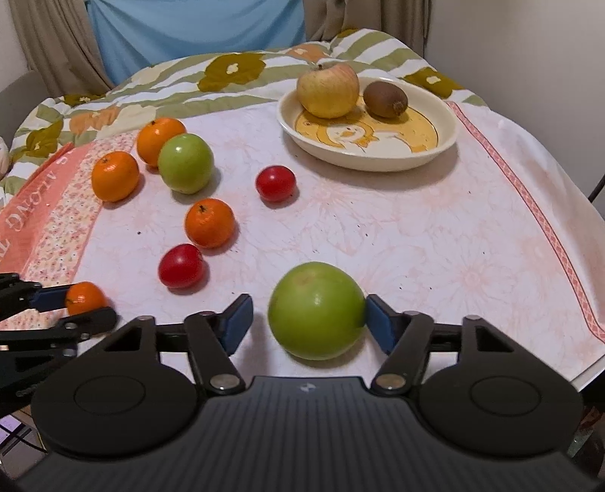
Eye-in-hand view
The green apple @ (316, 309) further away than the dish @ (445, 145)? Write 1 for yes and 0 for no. 0
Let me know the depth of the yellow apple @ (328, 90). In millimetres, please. approximately 266 millimetres
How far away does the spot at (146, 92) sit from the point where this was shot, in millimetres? approximately 865 millimetres
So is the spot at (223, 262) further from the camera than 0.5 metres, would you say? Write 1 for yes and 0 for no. 0
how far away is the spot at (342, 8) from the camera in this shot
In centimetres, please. approximately 91.8 centimetres
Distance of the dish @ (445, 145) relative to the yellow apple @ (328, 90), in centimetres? approximately 13.1 centimetres
